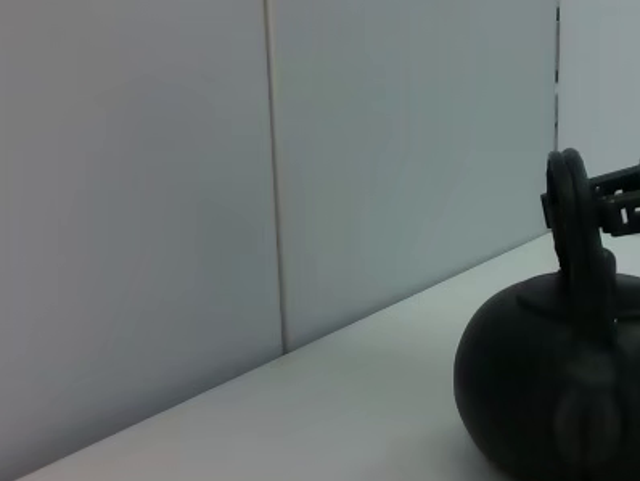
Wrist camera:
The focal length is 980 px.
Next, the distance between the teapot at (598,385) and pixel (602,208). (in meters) 0.080 m.
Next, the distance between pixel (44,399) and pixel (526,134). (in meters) 0.514 m.
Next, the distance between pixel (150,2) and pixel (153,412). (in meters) 0.232 m.
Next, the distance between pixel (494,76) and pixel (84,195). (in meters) 0.417 m.
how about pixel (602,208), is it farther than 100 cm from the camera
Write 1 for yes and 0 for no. 0
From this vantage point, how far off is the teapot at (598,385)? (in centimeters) 40.9 cm.
